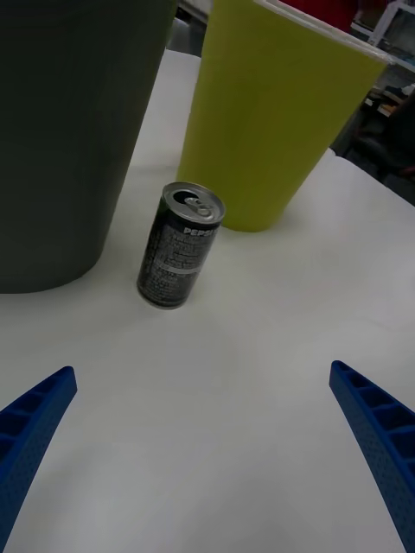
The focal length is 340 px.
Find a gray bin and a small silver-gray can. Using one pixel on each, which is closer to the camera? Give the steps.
Gray bin: at (70, 130), depth ≈ 19.2 cm
Small silver-gray can: at (181, 246), depth ≈ 26.7 cm
Compare the depths: 19.2 < 26.7
Answer: gray bin
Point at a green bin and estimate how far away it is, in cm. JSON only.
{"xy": [277, 113], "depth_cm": 33.3}
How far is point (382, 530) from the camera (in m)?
0.240
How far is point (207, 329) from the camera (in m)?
0.315
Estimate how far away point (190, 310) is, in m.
0.325
